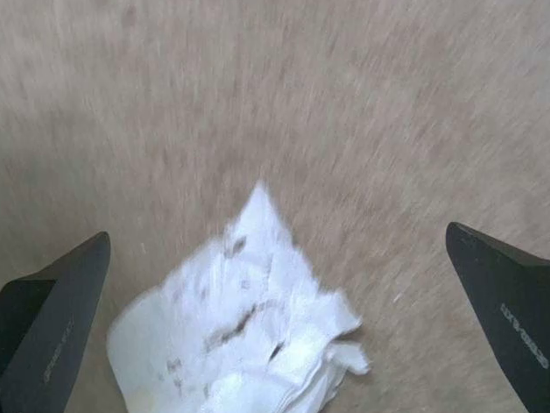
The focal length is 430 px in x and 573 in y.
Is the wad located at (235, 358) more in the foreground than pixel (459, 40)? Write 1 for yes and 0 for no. 1
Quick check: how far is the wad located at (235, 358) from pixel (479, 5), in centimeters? Around 26.1 centimeters.
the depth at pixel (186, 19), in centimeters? Around 32.1 centimeters.
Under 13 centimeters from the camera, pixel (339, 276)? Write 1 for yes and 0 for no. 0
